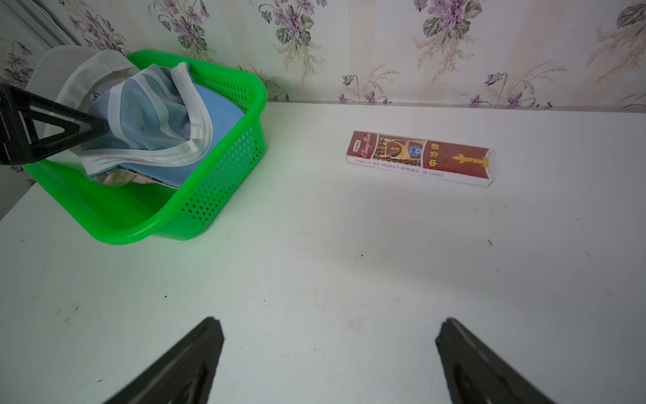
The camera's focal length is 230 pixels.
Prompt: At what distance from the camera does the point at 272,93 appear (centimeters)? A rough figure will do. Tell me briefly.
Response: The distance between the lens and the point at 272,93 is 48 centimeters.

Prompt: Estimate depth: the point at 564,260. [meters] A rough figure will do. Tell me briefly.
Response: In camera coordinates, the point at 564,260 has a depth of 0.24 meters.

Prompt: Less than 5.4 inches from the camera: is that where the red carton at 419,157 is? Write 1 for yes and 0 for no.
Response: 0

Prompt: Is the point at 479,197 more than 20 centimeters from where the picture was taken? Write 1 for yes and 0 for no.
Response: 1

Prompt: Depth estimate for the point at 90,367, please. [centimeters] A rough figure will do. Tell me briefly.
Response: The z-distance from the camera to the point at 90,367 is 27 centimeters.

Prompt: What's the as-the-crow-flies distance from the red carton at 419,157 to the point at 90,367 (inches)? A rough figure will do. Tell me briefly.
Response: From the red carton at 419,157 to the point at 90,367 it is 19 inches.

